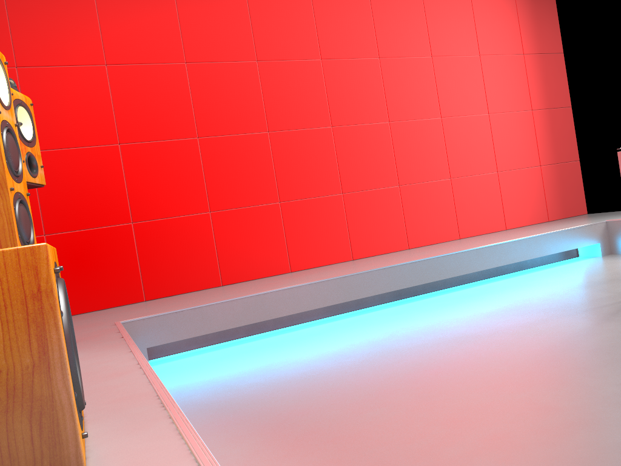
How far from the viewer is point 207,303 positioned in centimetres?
274

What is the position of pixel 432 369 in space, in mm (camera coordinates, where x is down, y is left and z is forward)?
(479, -428, 1885)

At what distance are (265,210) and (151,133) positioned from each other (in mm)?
904

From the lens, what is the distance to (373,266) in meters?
3.30

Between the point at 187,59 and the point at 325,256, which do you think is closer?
the point at 187,59

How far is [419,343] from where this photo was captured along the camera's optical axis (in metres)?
2.27

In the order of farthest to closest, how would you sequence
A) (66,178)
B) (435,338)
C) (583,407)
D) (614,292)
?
1. (66,178)
2. (614,292)
3. (435,338)
4. (583,407)

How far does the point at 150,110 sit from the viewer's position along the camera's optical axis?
11.3 ft

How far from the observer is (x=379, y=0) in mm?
4185

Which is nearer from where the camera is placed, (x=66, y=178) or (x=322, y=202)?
(x=66, y=178)

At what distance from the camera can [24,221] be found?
1.55 m

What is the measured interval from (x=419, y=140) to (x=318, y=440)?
323 cm

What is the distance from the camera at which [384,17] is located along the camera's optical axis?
13.8ft

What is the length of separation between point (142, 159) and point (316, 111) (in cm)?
129

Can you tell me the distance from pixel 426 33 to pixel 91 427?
161 inches

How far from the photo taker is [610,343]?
73.5 inches

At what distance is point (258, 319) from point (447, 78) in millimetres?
2718

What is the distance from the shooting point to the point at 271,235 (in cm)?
374

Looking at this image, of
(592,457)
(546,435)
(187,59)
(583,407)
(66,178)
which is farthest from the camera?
(187,59)

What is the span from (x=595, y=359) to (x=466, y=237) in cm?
274

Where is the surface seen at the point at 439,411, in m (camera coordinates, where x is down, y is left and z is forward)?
(0.50, -0.36, 1.50)

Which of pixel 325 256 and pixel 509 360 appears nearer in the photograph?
pixel 509 360

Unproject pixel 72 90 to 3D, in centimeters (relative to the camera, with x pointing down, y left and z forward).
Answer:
(-87, 145, 328)
